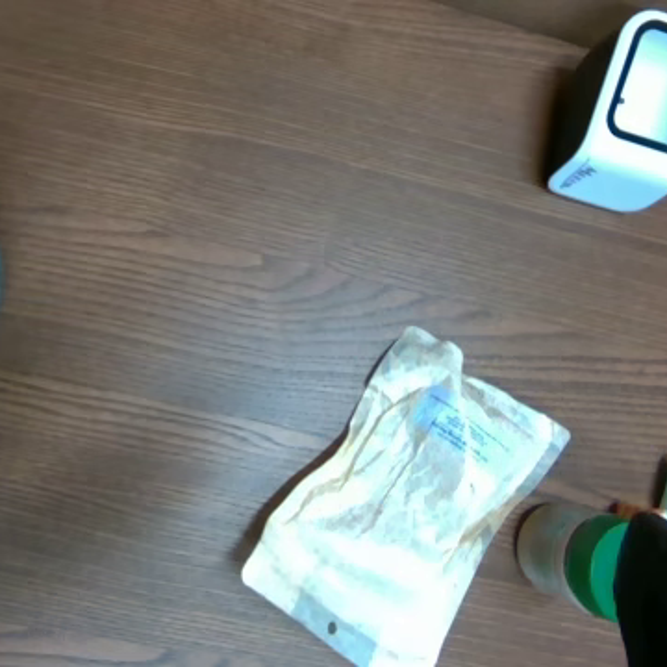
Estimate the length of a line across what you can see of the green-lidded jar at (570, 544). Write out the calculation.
Real size ≈ 6.1 cm
Edge pixels: (564, 595), (575, 507)
Apparent size = √((575 - 564)² + (595 - 507)²) = 89 px
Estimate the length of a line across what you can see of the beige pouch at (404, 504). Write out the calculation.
Real size ≈ 12.3 cm
Edge pixels: (334, 454), (481, 559)
Apparent size = √((481 - 334)² + (559 - 454)²) = 181 px
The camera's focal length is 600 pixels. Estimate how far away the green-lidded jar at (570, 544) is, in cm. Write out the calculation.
Distance from the camera = focal length × real size / apparent size = 600 × 6.1 / 89 = 41.1 cm
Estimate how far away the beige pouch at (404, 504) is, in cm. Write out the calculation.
Distance from the camera = focal length × real size / apparent size = 600 × 12.3 / 181 = 40.8 cm
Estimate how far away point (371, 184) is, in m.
0.477
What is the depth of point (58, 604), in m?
0.402
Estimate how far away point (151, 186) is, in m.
0.451
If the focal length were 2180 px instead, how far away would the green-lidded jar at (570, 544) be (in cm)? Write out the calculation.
Distance from the camera = focal length × real size / apparent size = 2180 × 6.1 / 89 = 149.4 cm
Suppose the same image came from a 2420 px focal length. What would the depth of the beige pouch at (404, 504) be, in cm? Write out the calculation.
Distance from the camera = focal length × real size / apparent size = 2420 × 12.3 / 181 = 164.5 cm
